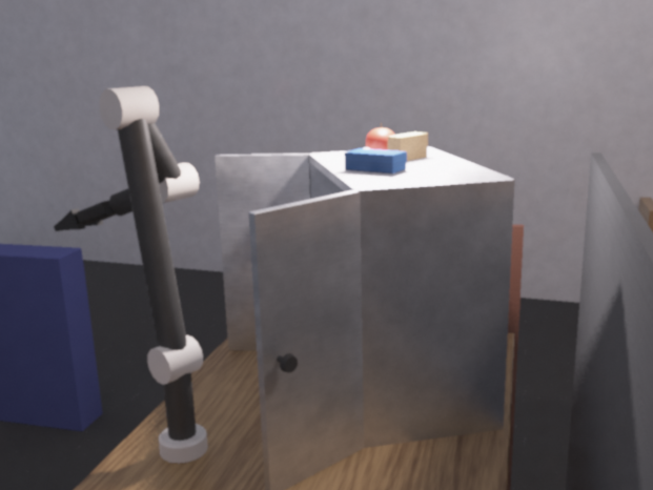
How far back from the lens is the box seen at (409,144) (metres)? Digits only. 1.33
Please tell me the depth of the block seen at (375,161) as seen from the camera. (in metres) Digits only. 1.22
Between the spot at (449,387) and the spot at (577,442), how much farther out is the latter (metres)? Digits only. 0.29
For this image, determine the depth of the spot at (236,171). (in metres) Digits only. 1.48
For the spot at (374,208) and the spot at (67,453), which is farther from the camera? spot at (67,453)
